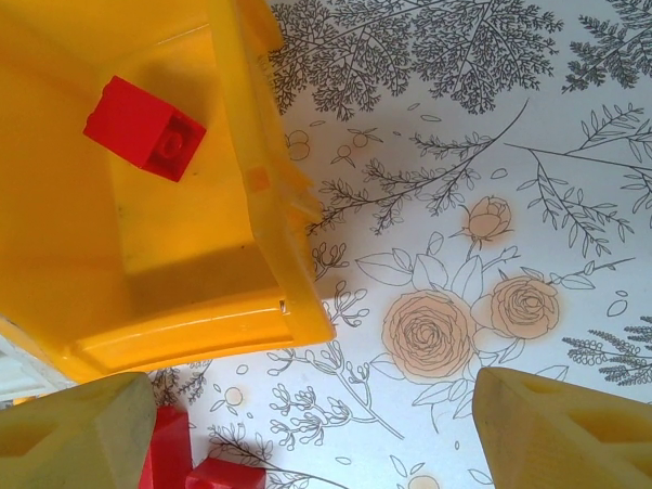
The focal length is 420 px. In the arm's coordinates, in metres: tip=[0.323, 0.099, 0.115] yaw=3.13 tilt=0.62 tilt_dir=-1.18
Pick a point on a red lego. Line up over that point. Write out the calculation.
Red lego: pixel (169, 457)
Spot straight below the gripper: (372, 334)
Offset right in the image ≈ -0.091 m
Offset up in the image ≈ -0.053 m
Image right, in the arm's axes = (cos(yaw), sin(yaw)) = (cos(3.13), sin(3.13)) = (-1.000, 0.012)
Image up, in the arm's axes = (-sin(yaw), cos(yaw)) = (-0.012, -1.000)
Move = offset right * image right + offset up * image up = -0.091 * (-1.000, 0.012) + (-0.053) * (-0.012, -1.000) = (0.092, 0.052) m
Target = tip + move = (0.323, 0.099) + (0.092, 0.052) = (0.415, 0.151) m
Length of the move = sqrt(0.092^2 + 0.052^2) = 0.106 m
Lined up before the move (within 0.02 m)? 0.106 >= 0.02, so no
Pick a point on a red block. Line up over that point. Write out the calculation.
Red block: pixel (130, 123)
Spot straight below the gripper: (372, 334)
Offset right in the image ≈ -0.101 m
Offset up in the image ≈ 0.097 m
Image right, in the arm's axes = (cos(yaw), sin(yaw)) = (cos(3.13), sin(3.13)) = (-1.000, 0.012)
Image up, in the arm's axes = (-sin(yaw), cos(yaw)) = (-0.012, -1.000)
Move = offset right * image right + offset up * image up = -0.101 * (-1.000, 0.012) + 0.097 * (-0.012, -1.000) = (0.100, -0.098) m
Target = tip + move = (0.323, 0.099) + (0.100, -0.098) = (0.423, 0.001) m
Length of the move = sqrt(0.100^2 + (-0.098)^2) = 0.140 m
Lined up before the move (within 0.02 m)? 0.140 >= 0.02, so no
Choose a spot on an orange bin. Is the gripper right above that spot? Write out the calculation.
Orange bin: pixel (108, 267)
Spot straight below the gripper: (372, 334)
Offset right in the image ≈ -0.128 m
Offset up in the image ≈ 0.034 m
Image right, in the arm's axes = (cos(yaw), sin(yaw)) = (cos(3.13), sin(3.13)) = (-1.000, 0.012)
Image up, in the arm's axes = (-sin(yaw), cos(yaw)) = (-0.012, -1.000)
Move = offset right * image right + offset up * image up = -0.128 * (-1.000, 0.012) + 0.034 * (-0.012, -1.000) = (0.128, -0.036) m
Target = tip + move = (0.323, 0.099) + (0.128, -0.036) = (0.451, 0.063) m
Length of the move = sqrt(0.128^2 + (-0.036)^2) = 0.133 m
Lined up (within 0.02 m)? 0.133 >= 0.02, so no
